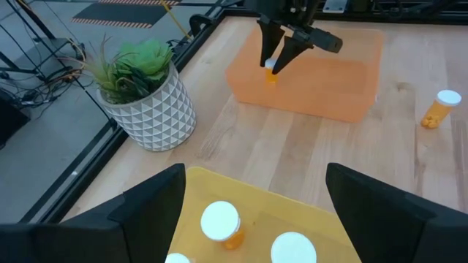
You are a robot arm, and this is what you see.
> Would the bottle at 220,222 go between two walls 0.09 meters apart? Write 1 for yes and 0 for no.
1
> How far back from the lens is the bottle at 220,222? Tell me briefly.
Roughly 0.269 meters from the viewpoint.
